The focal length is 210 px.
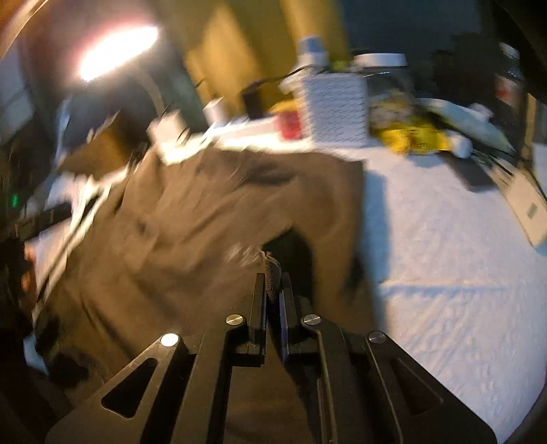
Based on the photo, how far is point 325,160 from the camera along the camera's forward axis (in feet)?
0.78

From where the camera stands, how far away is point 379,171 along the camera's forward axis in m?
0.24

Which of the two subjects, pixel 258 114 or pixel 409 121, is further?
pixel 258 114

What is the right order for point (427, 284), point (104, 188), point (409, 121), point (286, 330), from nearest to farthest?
point (286, 330), point (427, 284), point (409, 121), point (104, 188)

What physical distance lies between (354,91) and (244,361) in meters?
0.30

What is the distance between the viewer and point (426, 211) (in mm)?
179

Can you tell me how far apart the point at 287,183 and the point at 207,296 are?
0.15 meters

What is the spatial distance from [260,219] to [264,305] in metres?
0.14

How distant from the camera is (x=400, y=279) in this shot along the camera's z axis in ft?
0.47

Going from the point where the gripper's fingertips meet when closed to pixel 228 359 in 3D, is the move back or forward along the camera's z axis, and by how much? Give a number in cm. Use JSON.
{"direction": "back", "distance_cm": 7.2}

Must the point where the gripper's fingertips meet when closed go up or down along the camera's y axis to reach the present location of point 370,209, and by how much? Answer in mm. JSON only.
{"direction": "up", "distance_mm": 51}

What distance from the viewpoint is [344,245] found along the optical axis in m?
0.17

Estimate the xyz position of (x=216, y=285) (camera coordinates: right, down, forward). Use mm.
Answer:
(-49, 56, 181)

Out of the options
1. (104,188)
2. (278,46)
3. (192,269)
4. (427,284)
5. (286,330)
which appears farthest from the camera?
(104,188)

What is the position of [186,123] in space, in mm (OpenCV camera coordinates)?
(-218, -258, 476)

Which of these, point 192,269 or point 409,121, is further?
point 409,121

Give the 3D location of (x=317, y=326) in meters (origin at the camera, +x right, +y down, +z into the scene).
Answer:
(0.017, 0.038, 0.071)

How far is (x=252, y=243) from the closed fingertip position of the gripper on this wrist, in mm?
78

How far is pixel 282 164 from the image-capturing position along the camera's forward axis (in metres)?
0.24

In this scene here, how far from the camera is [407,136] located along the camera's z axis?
0.22 meters

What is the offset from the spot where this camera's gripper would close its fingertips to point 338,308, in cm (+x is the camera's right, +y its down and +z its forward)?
(4.8, 2.5, 0.9)

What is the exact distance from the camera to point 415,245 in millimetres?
159

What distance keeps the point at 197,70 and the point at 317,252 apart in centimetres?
43.9

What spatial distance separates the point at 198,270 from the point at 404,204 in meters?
0.23

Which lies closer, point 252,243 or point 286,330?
point 286,330

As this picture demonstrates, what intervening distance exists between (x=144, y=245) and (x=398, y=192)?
12.45 inches

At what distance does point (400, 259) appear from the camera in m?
0.16
